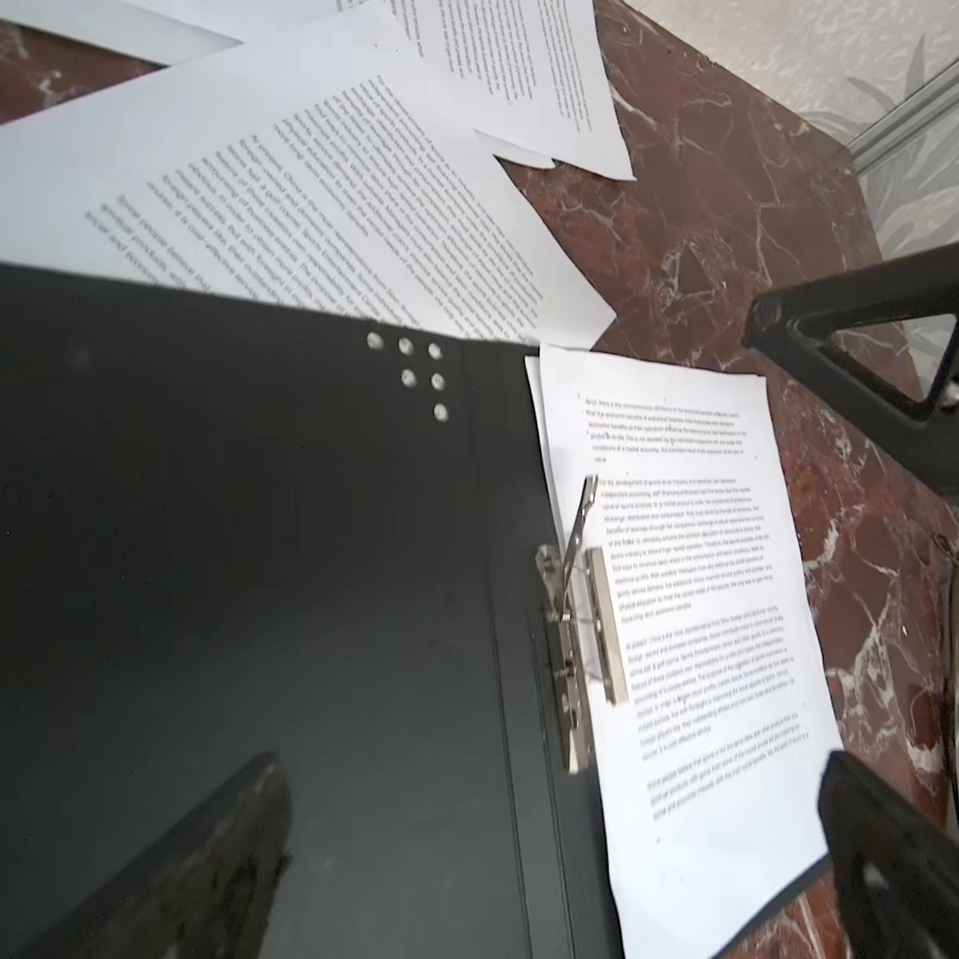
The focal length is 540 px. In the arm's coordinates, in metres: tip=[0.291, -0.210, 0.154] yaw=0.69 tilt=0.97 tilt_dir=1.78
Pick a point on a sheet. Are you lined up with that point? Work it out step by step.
Sheet: pixel (281, 171)
Where the gripper would land, going straight down: (339, 737)
Offset right in the image ≈ -0.056 m
Offset up in the image ≈ 0.224 m
Image right, in the arm's axes = (cos(yaw), sin(yaw)) = (cos(0.69), sin(0.69)) = (0.771, 0.637)
Image up, in the arm's axes = (-sin(yaw), cos(yaw)) = (-0.637, 0.771)
Move = offset right × image right + offset up × image up = -0.056 × (0.771, 0.637) + 0.224 × (-0.637, 0.771) = (-0.186, 0.137) m
Goal = tip + move = (0.291, -0.210) + (-0.186, 0.137) = (0.105, -0.073) m
Length of the move = √((-0.186)² + 0.137²) = 0.231 m
Lined up (within 0.02 m)? 0.231 ≥ 0.02, so no
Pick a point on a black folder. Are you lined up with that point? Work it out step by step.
Black folder: pixel (159, 547)
Where the gripper would land, going straight down: (339, 737)
Offset right in the image ≈ -0.068 m
Offset up in the image ≈ 0.060 m
Image right, in the arm's axes = (cos(yaw), sin(yaw)) = (cos(0.69), sin(0.69)) = (0.771, 0.637)
Image up, in the arm's axes = (-sin(yaw), cos(yaw)) = (-0.637, 0.771)
Move = offset right × image right + offset up × image up = -0.068 × (0.771, 0.637) + 0.060 × (-0.637, 0.771) = (-0.091, 0.003) m
Goal = tip + move = (0.291, -0.210) + (-0.091, 0.003) = (0.200, -0.207) m
Length of the move = √((-0.091)² + 0.003²) = 0.091 m
Lined up (within 0.02 m)? 0.091 ≥ 0.02, so no
